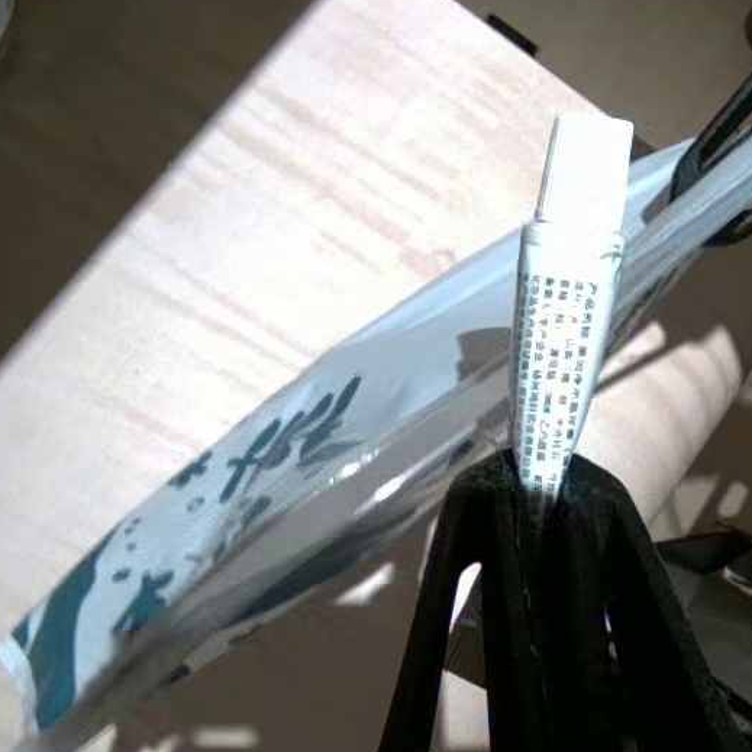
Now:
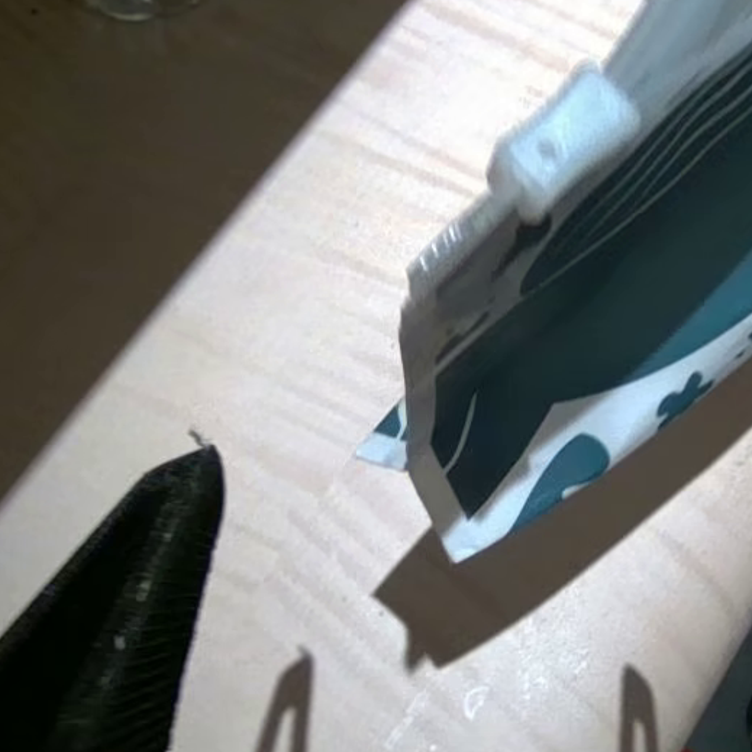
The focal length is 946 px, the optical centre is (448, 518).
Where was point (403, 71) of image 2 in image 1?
[196, 204]
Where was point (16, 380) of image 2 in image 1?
out of view
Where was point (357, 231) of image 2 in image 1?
[137, 378]
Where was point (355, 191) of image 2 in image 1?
[138, 335]
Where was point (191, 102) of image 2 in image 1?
out of view
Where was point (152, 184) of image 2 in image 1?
out of view
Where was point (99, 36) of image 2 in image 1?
out of view
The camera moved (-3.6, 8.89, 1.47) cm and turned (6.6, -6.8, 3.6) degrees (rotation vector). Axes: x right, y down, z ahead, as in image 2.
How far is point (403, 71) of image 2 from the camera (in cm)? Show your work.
Match in image 1: (196, 204)
Lens distortion: small
With the camera's turn undone = (196, 204) rotated by (-6.6, 6.8, -3.6) degrees = (304, 339)
Parallax in y = 339 - 71 = 268 px
Pixels from centre = 339 - 518 = -179 px
Depth = (focal length * move down - pixels from centre * move ahead) / parallax = (946 * 8.89 - (-179) * 1.47) / 268 = (8409.94 - (-263.13)) / 268 = 8673.07 / 268 = 32.4 cm
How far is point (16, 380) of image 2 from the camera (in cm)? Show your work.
Match in image 1: out of view, so can't triangulate
Depth by eye: about 28.9 cm
